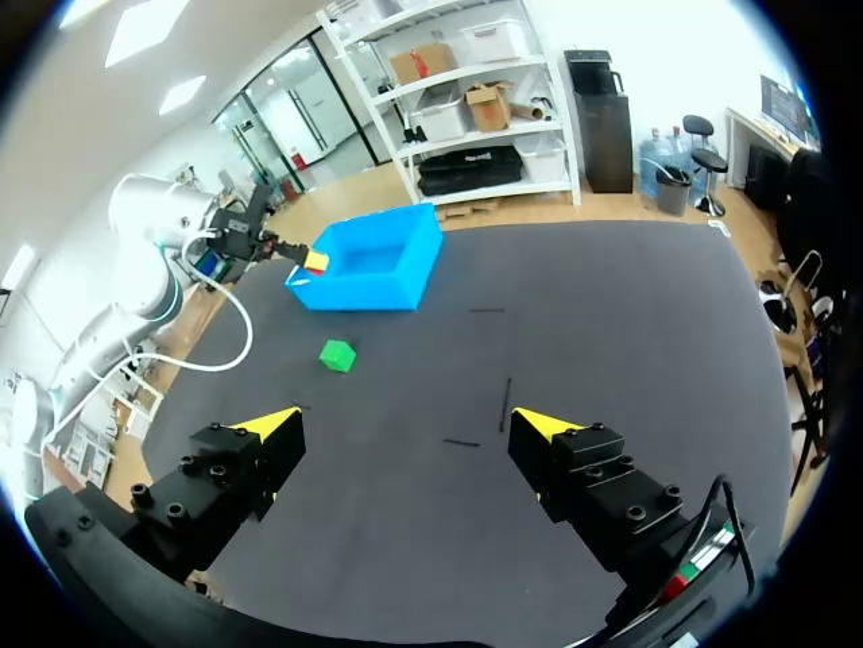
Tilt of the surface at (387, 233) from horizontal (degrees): 85°
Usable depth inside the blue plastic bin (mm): 71 millimeters
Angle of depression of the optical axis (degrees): 47°
